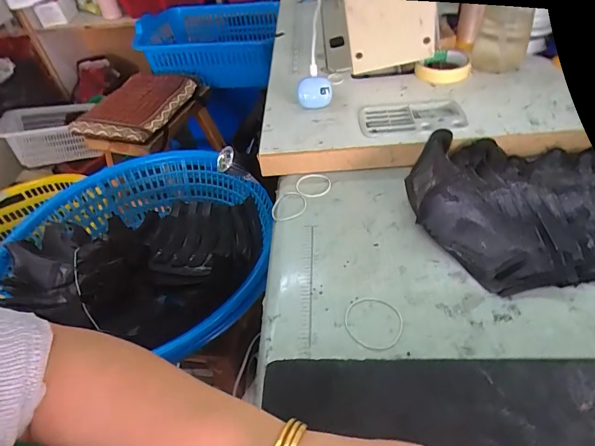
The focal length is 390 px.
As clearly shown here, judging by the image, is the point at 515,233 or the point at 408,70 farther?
the point at 408,70

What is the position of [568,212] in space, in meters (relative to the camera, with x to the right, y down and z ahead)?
(0.295, -0.011, 0.427)

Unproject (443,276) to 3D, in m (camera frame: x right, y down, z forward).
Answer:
(0.155, 0.057, 0.417)

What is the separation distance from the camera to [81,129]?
1123 millimetres

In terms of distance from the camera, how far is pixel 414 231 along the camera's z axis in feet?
1.526

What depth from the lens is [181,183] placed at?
3.010 feet

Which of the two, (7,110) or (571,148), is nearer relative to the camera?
(571,148)

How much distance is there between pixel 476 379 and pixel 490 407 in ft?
0.071

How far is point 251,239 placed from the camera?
0.809 meters

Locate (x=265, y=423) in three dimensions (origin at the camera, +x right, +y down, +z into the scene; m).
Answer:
(-0.018, 0.114, 0.224)

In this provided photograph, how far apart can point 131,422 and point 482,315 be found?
315 millimetres

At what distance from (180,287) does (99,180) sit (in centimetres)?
35.1

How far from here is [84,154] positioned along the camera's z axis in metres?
1.376

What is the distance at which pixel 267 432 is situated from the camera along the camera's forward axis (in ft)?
0.717

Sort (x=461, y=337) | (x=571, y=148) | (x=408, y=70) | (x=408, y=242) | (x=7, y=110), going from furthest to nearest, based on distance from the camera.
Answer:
1. (x=7, y=110)
2. (x=408, y=70)
3. (x=571, y=148)
4. (x=408, y=242)
5. (x=461, y=337)

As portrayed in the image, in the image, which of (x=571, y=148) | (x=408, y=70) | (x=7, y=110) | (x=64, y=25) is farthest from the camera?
(x=64, y=25)

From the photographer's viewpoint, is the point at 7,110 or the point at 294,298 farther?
the point at 7,110

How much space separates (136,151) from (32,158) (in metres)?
0.571

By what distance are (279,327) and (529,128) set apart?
41.9 cm

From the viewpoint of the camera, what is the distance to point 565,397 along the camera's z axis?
0.294 m

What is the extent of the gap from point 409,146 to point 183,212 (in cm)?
57.6

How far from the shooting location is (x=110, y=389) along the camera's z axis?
0.239 m

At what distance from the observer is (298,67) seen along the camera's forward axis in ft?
2.289
